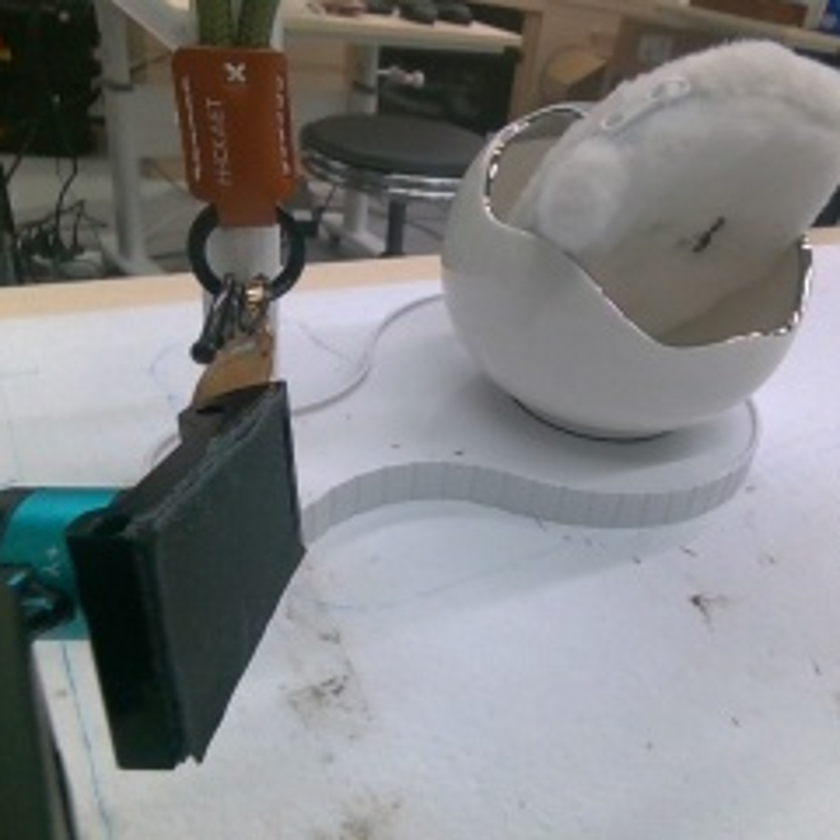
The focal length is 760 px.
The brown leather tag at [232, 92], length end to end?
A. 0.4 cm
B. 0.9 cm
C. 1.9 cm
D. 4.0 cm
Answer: D
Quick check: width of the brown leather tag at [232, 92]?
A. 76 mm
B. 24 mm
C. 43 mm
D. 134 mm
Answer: B
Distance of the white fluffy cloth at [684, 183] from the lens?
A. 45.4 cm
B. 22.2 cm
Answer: B
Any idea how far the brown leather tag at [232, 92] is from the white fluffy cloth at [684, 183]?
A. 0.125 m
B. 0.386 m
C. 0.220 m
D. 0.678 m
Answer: A
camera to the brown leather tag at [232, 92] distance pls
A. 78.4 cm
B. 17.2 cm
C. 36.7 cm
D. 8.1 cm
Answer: B
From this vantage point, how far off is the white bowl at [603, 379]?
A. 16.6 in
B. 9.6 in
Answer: B
